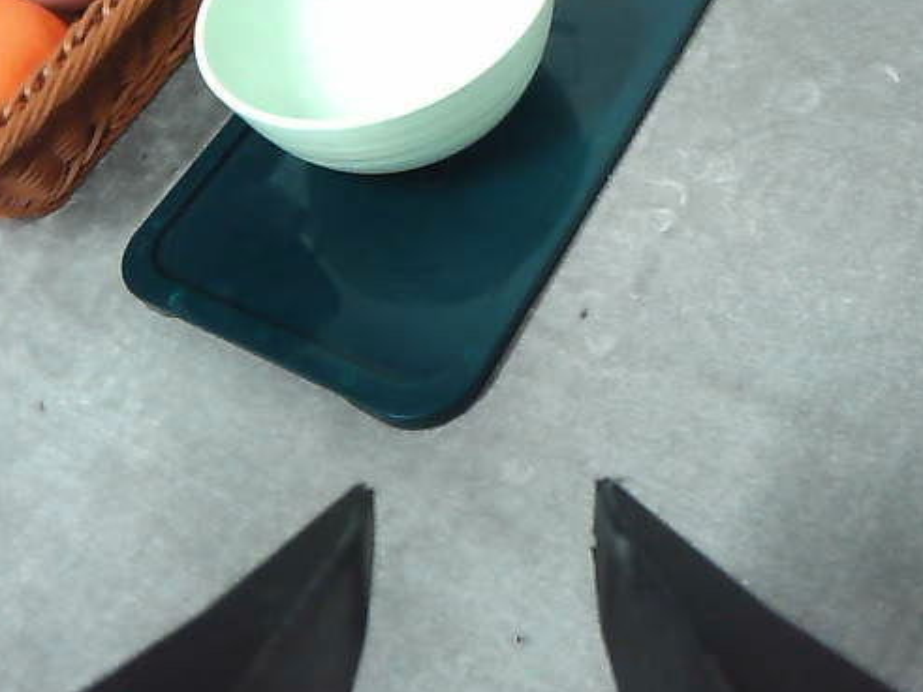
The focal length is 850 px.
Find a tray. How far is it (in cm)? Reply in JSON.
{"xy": [386, 288], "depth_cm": 30.8}
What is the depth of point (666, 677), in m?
0.088
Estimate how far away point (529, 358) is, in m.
0.286
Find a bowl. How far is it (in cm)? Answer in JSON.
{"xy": [375, 25], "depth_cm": 35.4}
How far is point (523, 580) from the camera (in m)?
0.250
